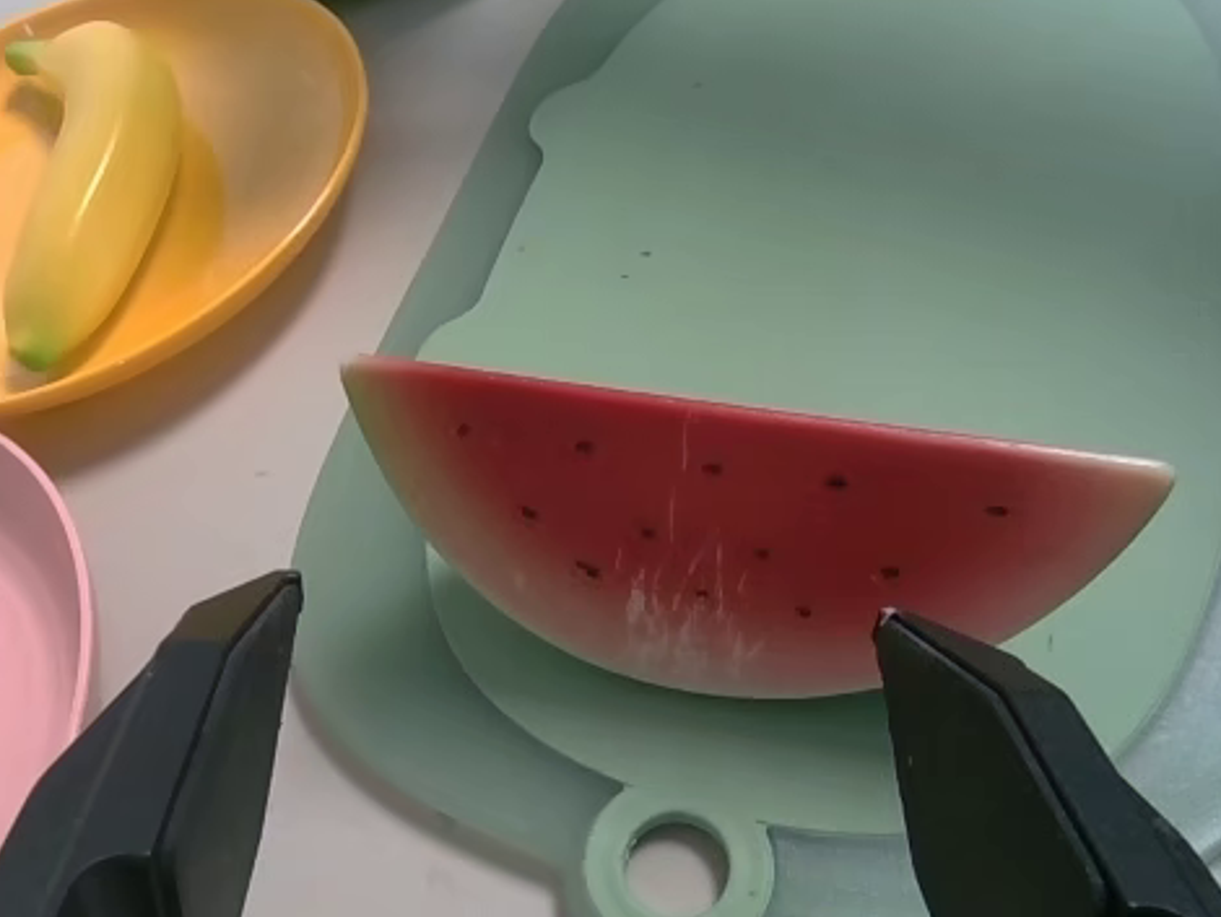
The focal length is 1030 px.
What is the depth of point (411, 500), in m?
0.190
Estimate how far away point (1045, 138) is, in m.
0.270
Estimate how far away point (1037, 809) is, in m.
0.088
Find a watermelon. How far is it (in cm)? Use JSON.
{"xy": [715, 549], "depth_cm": 17.4}
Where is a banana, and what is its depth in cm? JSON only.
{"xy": [97, 206], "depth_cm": 29.5}
